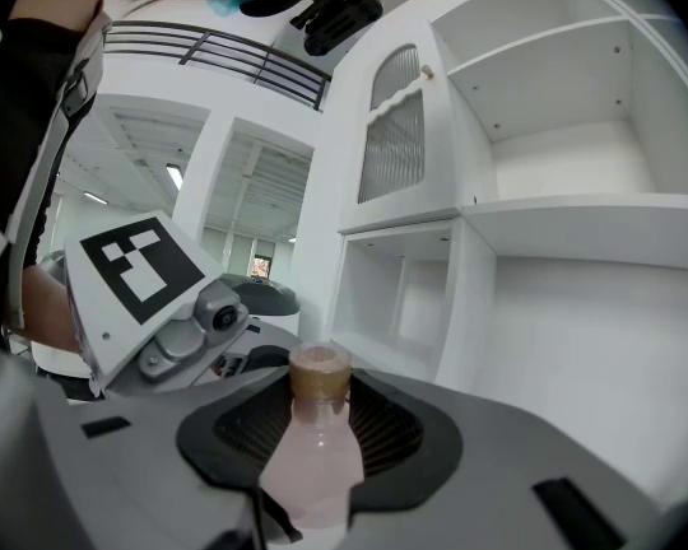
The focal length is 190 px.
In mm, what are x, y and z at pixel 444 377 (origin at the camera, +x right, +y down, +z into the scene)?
(157, 156, 261)

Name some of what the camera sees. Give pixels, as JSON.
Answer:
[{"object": "bottle", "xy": [312, 461]}]

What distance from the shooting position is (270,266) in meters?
5.291

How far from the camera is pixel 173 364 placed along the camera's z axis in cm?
6.7

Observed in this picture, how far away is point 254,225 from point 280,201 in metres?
1.963

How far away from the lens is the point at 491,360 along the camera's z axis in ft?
1.235

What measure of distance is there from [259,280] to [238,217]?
459.6cm

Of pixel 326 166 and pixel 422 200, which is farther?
pixel 326 166

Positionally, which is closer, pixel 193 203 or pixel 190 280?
pixel 190 280

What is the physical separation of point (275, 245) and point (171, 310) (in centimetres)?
566.1

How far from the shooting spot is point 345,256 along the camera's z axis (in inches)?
18.54

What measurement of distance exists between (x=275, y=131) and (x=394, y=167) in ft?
5.536

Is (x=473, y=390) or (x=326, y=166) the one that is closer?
(x=473, y=390)

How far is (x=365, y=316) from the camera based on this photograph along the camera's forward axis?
0.521m

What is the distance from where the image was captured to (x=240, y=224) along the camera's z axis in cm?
475.9

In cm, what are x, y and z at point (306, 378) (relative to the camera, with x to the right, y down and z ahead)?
(-1.9, 5.4, 9.1)

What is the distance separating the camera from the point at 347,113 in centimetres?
118.9

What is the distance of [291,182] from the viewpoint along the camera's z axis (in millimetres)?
2816
